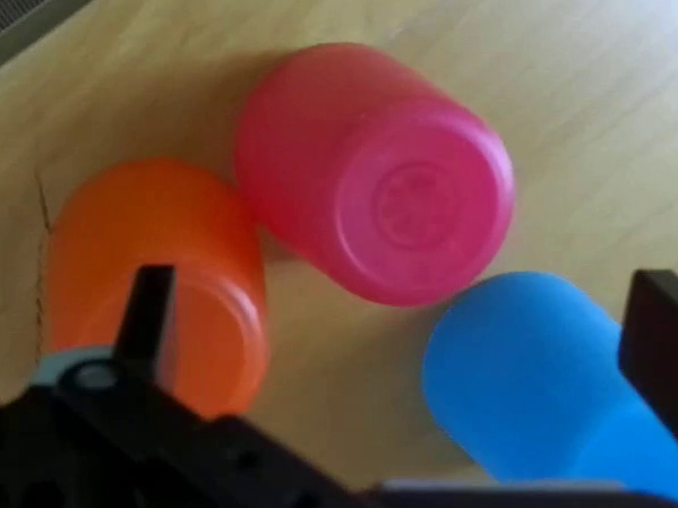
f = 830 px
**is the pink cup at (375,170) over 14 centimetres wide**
No.

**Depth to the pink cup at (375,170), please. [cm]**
20.5

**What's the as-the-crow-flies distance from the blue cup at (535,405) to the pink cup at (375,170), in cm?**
10.3

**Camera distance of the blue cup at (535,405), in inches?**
10.0

